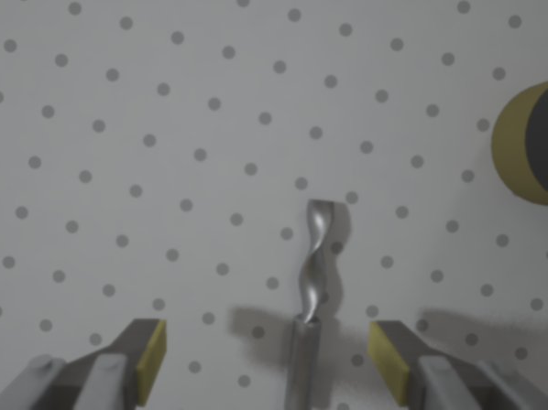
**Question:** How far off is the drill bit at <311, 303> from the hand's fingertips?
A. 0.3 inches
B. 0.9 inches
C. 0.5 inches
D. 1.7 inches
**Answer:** B

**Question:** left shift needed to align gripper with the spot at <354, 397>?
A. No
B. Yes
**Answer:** A

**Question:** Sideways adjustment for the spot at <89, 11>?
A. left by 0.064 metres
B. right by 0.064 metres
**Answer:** A

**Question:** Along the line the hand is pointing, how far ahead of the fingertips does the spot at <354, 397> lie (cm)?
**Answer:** 1.9 centimetres

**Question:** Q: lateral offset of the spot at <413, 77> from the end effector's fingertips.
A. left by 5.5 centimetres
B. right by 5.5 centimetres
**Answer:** B

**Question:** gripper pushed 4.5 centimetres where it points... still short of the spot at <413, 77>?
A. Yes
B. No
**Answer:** B

